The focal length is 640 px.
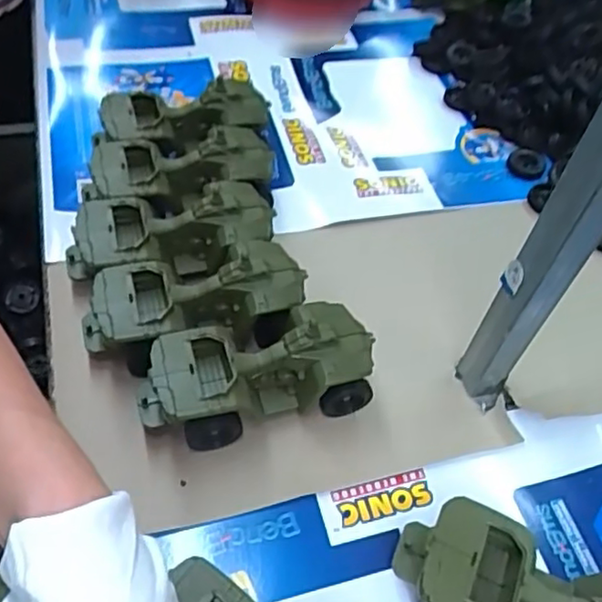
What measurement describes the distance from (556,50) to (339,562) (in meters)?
0.69

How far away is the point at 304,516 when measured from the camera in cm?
49.3

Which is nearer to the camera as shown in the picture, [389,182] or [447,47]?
[389,182]

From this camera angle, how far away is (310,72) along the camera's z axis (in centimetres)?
84.5

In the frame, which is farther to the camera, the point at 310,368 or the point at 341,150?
the point at 341,150

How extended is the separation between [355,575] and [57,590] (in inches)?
12.57

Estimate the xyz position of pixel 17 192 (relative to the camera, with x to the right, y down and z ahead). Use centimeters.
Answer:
(-38.7, -14.8, 86.9)

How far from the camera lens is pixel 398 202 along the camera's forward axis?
708mm

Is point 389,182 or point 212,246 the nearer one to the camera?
point 212,246

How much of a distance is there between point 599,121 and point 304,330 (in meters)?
0.25

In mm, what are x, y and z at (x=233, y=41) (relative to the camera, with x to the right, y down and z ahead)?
(-94, -362, 890)

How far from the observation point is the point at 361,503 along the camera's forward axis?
50.4 cm

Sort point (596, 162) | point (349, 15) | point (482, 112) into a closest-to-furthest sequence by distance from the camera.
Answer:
point (596, 162) < point (482, 112) < point (349, 15)

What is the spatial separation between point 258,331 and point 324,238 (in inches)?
6.19

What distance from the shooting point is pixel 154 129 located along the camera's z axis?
25.68 inches

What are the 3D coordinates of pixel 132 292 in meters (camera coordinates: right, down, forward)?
(-0.140, -0.007, 0.531)

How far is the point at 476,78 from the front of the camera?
2.724 feet

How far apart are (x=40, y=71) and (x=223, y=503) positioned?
577 millimetres

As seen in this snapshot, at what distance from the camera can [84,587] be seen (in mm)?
199

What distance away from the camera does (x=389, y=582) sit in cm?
47.5

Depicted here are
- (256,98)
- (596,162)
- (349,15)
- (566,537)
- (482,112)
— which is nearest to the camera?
(596,162)

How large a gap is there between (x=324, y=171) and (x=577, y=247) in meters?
0.37

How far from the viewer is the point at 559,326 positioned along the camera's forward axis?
69.3cm
